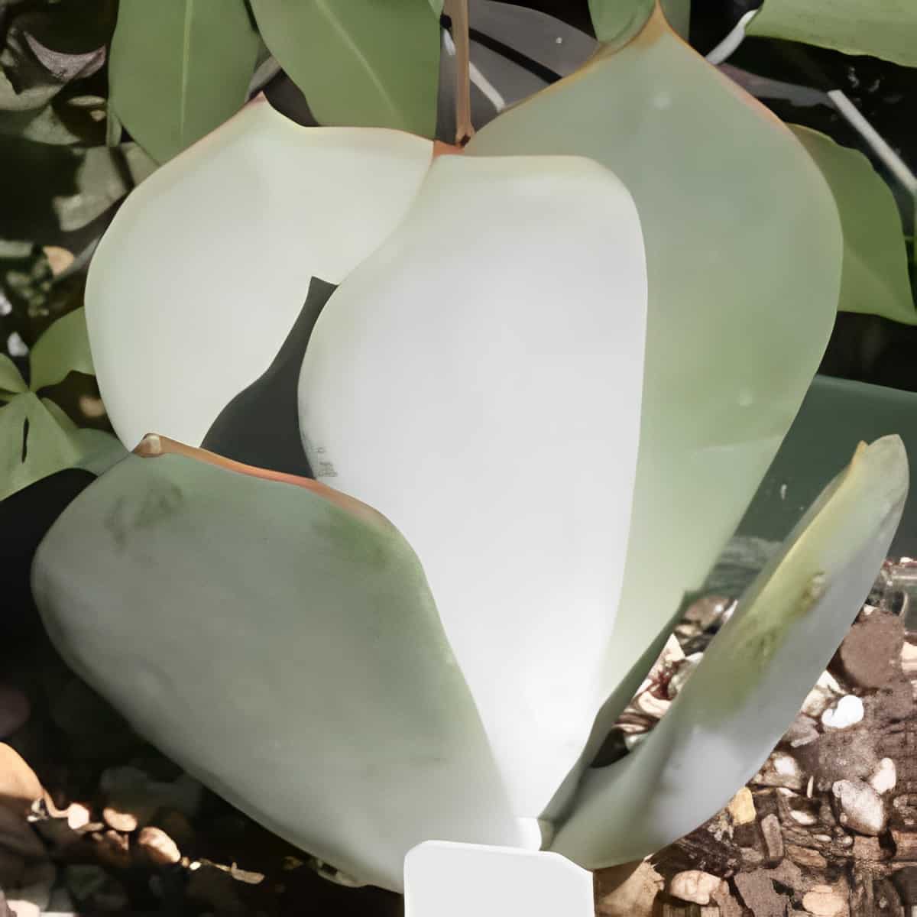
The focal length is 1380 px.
Q: would the glossy leaf @ (x=697, y=297) be more than 92 millimetres across
1: Yes
2: No
A: 2: No
Q: From where this photo was taken, how far away is the white pebble @ (x=860, y=807)?
1: 502 millimetres
2: 129 millimetres
3: 254 millimetres
A: 3: 254 millimetres
Q: What is the longest dimension of the glossy leaf @ (x=697, y=297)?
1: 81 millimetres
2: 216 millimetres
3: 133 millimetres
A: 3: 133 millimetres
Q: How far into the scene is the glossy leaf @ (x=697, y=297), counting from the camera?
1: 245 millimetres
2: 460 millimetres
A: 1: 245 millimetres
Q: What's the minimum gripper opening that fits around the small stone @ (x=873, y=649)?
1: 11 millimetres
2: 23 millimetres
A: 1: 11 millimetres
Q: I'm about to grab the white pebble @ (x=860, y=807). How wide is it?
A: 9 millimetres
